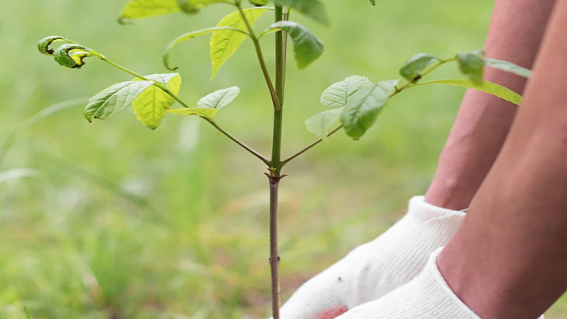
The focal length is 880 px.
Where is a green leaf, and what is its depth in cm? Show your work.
Position in the image: (480, 87)
Edges: (416, 83), (519, 95)
Apparent span = √((519 − 416)² + (95 − 83)²) = 104 px
Real span ≈ 5.1 cm
Depth = focal length × real span ÷ apparent span = 880 × 5.1 ÷ 104 = 43.2 cm
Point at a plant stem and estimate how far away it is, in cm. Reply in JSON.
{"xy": [275, 174], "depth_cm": 48.0}
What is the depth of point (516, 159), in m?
0.421
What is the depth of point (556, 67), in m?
0.407
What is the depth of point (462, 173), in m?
0.570
